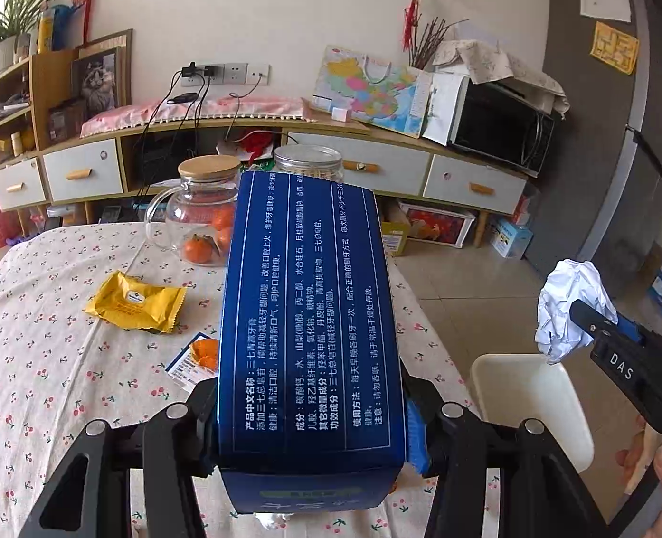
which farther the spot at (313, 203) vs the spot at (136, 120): the spot at (136, 120)
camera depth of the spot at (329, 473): 7 cm
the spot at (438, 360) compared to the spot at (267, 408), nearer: the spot at (267, 408)
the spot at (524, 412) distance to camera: 43 cm
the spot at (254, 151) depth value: 87 cm
